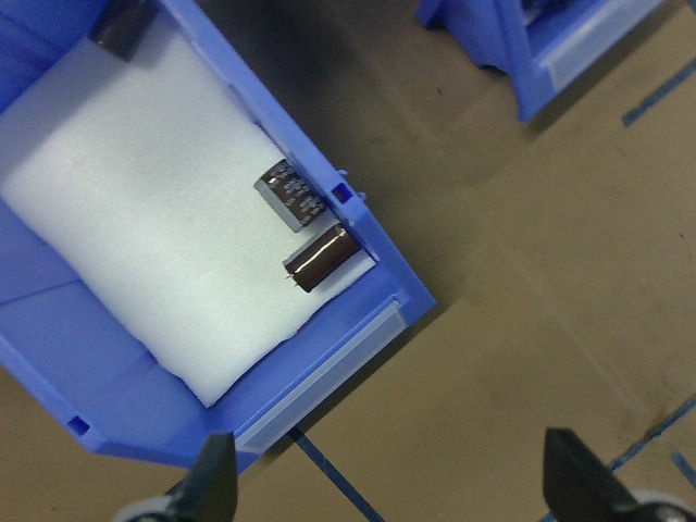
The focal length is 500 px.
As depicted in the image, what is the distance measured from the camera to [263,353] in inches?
15.11

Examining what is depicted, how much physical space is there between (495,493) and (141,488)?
30.3cm

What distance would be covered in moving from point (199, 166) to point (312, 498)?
292 millimetres

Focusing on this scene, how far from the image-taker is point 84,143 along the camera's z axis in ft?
1.18

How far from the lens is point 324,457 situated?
0.43 metres

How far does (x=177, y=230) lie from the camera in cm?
37.2

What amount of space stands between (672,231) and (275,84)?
349 millimetres

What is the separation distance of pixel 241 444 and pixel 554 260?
0.28 metres

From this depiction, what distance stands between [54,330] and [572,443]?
0.975 ft

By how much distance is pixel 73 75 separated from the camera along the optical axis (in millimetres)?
354

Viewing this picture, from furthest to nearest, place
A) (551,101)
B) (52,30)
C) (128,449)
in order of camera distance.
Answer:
(551,101), (52,30), (128,449)

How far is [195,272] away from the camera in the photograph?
37.6 cm

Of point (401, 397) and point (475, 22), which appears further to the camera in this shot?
point (401, 397)

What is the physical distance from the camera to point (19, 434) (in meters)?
0.41

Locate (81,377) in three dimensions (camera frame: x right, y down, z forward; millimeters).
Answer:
(-160, 69, 296)

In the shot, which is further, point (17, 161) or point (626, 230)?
point (626, 230)

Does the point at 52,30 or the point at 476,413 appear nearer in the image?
the point at 52,30

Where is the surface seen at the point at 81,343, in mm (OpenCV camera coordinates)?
(-173, 53, 319)

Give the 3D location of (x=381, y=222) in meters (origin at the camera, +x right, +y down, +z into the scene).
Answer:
(0.023, -0.031, 0.407)

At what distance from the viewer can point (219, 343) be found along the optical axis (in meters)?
0.38

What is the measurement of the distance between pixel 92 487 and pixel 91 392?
17.7cm

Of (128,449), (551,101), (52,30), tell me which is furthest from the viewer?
(551,101)

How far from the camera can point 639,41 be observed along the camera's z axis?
1.314 ft
